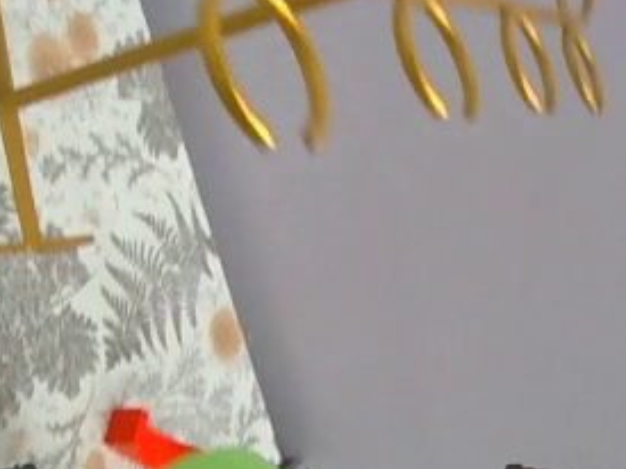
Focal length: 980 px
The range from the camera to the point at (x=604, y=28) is 61.7 cm.
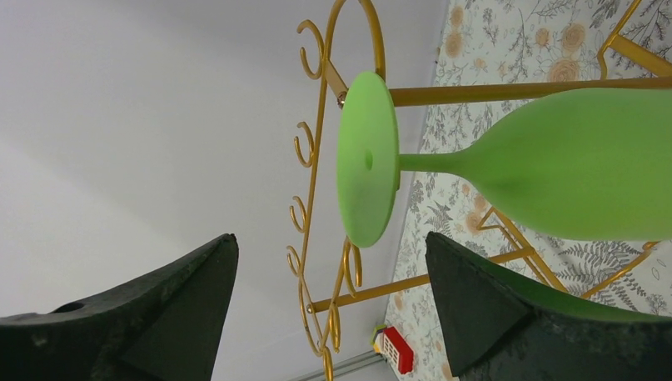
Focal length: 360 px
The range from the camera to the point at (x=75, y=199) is 54.5 cm.
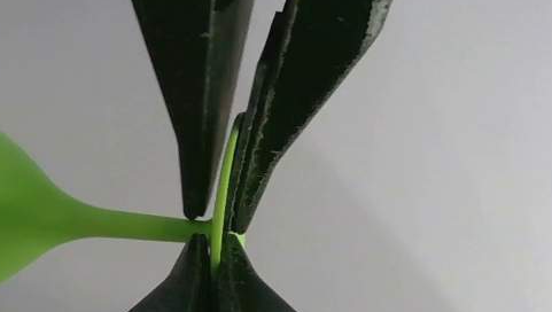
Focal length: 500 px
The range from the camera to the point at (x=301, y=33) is 11.8 cm.
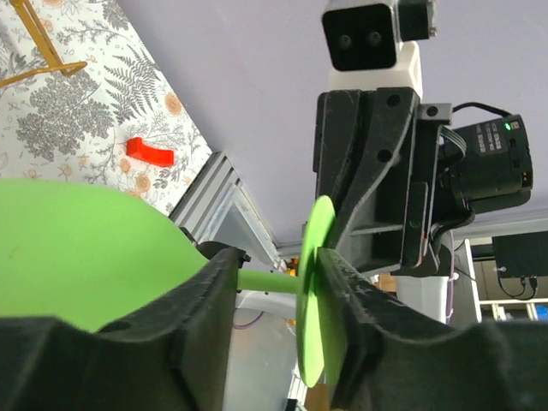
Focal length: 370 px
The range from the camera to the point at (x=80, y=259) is 16.1 cm.
